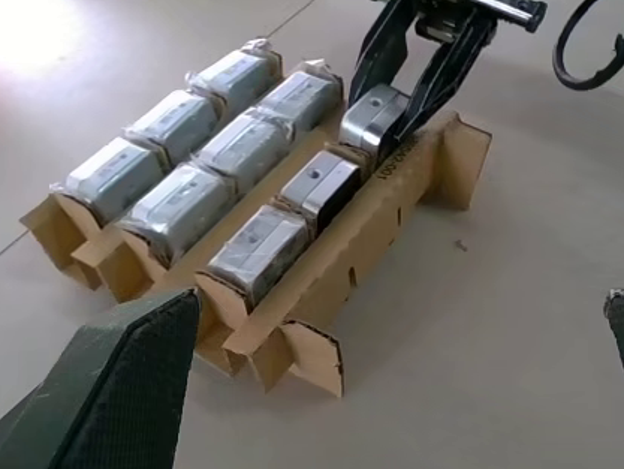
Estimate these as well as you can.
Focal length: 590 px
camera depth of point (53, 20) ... 46 centimeters
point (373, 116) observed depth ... 29 centimeters
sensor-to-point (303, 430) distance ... 24 centimeters
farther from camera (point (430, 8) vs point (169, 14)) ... point (169, 14)
